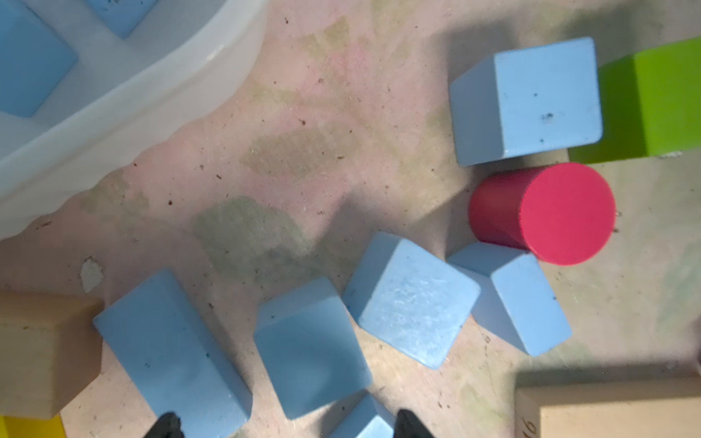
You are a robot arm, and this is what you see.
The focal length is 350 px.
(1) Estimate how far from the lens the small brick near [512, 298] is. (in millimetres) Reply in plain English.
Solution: Maybe 119mm.
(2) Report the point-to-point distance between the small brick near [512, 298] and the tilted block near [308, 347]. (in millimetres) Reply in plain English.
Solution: Looks like 64mm.
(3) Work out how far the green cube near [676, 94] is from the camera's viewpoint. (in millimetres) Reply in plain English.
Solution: Its depth is about 123mm.
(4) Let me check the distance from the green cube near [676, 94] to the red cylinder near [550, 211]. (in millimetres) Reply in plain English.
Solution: I get 48mm.
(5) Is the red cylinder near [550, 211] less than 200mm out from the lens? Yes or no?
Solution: Yes.
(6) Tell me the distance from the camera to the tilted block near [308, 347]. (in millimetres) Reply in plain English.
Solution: It's 111mm away.
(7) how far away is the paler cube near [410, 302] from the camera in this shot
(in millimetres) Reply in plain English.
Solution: The depth is 114mm.
